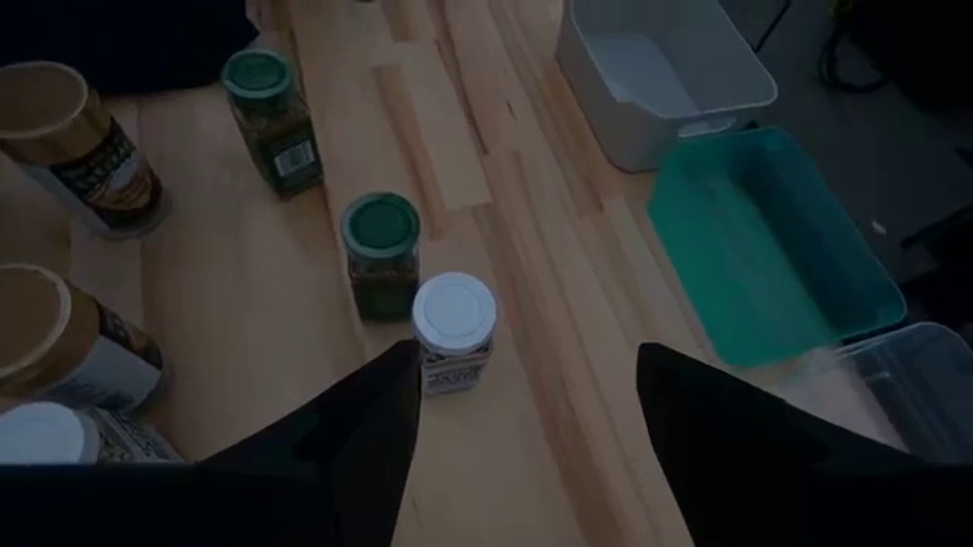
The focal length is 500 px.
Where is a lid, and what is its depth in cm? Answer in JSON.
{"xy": [453, 306], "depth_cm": 26.6}
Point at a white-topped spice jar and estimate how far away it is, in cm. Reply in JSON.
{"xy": [52, 433], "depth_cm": 21.1}
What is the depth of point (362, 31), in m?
0.50
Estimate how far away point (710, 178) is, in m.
0.47
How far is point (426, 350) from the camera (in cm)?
27.3
